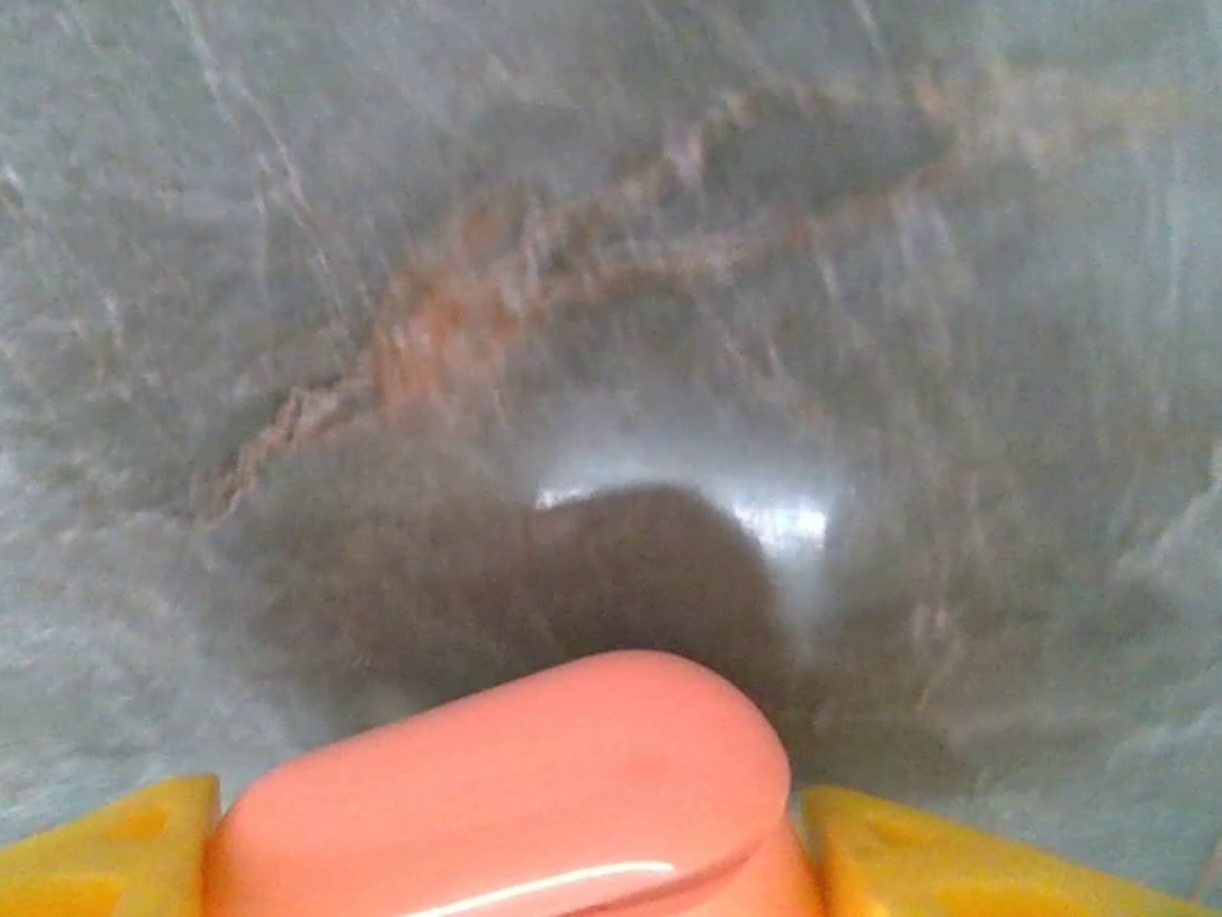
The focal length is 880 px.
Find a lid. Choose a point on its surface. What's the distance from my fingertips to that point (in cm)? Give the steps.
Where the fingertips would meet: pixel (530, 831), depth ≈ 9.3 cm
Lid: pixel (604, 779), depth ≈ 7.2 cm
Forward = object depth − fingertip depth = 7.2 − 9.3 = -2.1 cm
Right of the fingertips ≈ 0.6 cm
Down from the fingertips ≈ -1.2 cm
Straight-line distance = √(forward² + right² + down²) = √((-2.1)² + 0.6² + (-1.2)²) = 2.5 cm
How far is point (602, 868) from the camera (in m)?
0.070
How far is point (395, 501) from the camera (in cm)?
8.5
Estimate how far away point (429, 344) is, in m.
0.075
